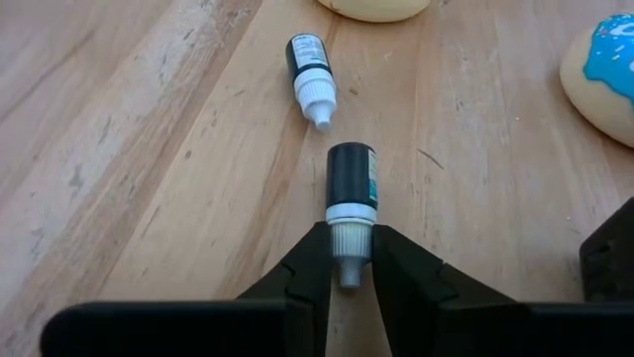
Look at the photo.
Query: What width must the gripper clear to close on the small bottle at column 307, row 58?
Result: 0.017 m
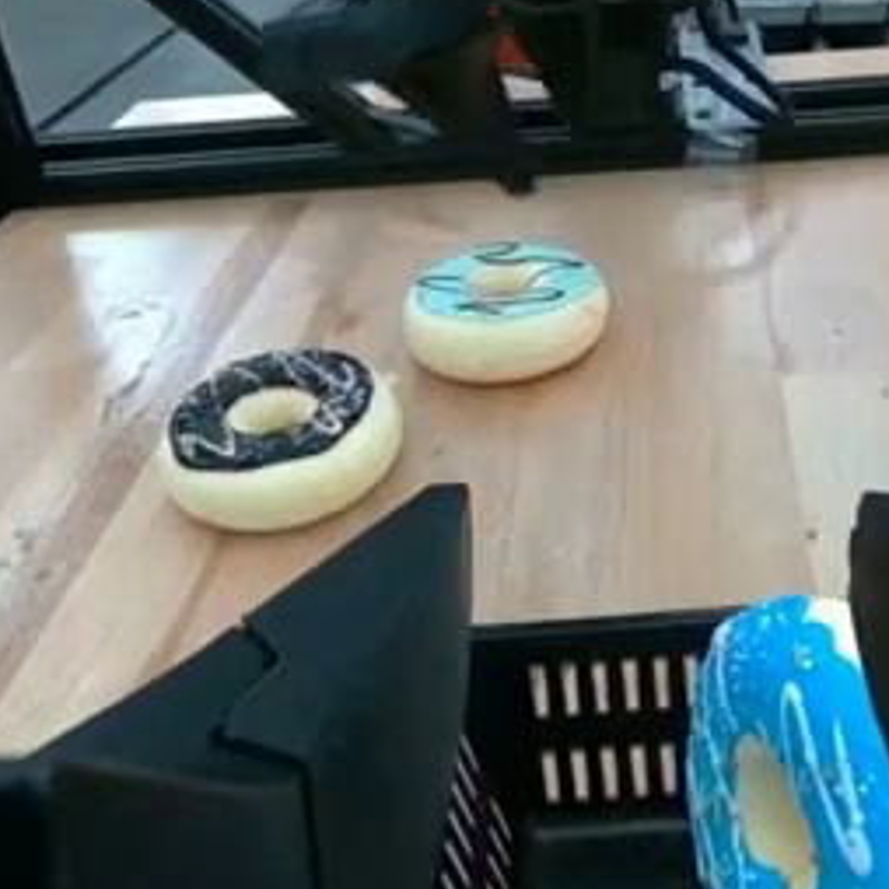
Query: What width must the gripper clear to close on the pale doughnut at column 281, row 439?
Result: 0.078 m
